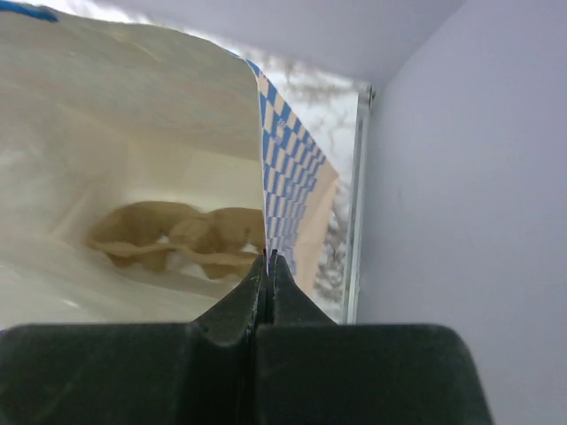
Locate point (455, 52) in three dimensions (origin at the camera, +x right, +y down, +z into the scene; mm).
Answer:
(251, -239, 508)

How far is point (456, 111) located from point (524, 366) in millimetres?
330

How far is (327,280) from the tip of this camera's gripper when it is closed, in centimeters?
46.6

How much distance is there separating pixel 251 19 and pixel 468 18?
1.106ft

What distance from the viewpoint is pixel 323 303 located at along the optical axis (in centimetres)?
58.7

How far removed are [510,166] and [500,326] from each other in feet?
0.565

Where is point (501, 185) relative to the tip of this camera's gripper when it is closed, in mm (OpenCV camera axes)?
(247, -52, 235)

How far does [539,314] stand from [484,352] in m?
0.077

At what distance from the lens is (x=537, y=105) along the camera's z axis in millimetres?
359

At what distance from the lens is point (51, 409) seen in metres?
0.029

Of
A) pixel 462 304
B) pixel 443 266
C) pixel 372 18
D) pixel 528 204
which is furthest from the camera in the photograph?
pixel 372 18

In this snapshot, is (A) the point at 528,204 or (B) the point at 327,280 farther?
(B) the point at 327,280

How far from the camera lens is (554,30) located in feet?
1.167

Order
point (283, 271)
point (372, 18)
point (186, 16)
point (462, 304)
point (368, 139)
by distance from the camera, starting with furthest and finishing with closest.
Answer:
1. point (368, 139)
2. point (186, 16)
3. point (372, 18)
4. point (462, 304)
5. point (283, 271)

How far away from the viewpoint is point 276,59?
2.196 ft

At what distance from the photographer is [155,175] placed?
0.442 m

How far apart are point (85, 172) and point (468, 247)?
1.521 ft

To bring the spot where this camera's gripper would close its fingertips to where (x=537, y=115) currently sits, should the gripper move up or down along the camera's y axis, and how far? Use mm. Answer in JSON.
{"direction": "up", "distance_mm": 122}

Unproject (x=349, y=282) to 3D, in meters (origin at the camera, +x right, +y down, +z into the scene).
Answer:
(0.113, 0.120, 0.616)

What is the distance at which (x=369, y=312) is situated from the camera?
60.4cm

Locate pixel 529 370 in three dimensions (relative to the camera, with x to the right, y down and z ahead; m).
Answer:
(0.223, 0.143, 0.314)

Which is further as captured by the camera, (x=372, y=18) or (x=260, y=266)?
(x=372, y=18)

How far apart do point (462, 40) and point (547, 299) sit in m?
0.380

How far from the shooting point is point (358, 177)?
678mm

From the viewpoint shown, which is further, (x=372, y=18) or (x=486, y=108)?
(x=372, y=18)

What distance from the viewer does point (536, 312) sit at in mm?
318

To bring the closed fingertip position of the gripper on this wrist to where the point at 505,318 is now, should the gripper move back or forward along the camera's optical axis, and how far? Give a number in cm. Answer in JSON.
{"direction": "forward", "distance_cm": 20.0}
